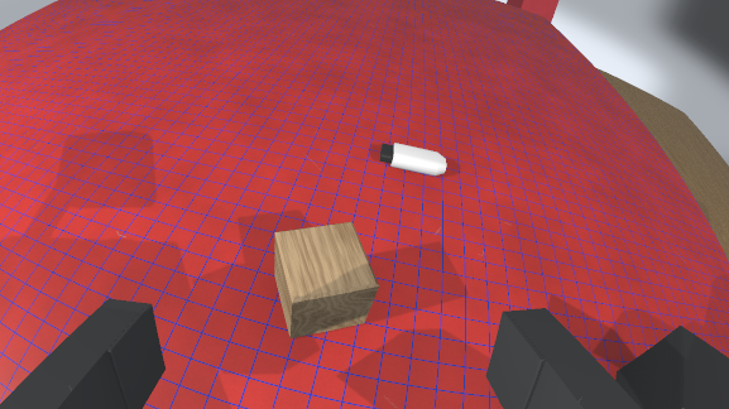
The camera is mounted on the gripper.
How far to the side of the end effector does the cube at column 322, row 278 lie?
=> Left 2 millimeters.
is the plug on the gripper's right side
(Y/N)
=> Y.
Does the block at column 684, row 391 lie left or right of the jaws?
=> Right.
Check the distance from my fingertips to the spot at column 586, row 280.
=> About 185 millimeters.
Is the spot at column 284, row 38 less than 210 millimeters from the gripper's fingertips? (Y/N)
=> N.
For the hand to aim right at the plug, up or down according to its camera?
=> Up.
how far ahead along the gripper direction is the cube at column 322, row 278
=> About 46 millimeters.
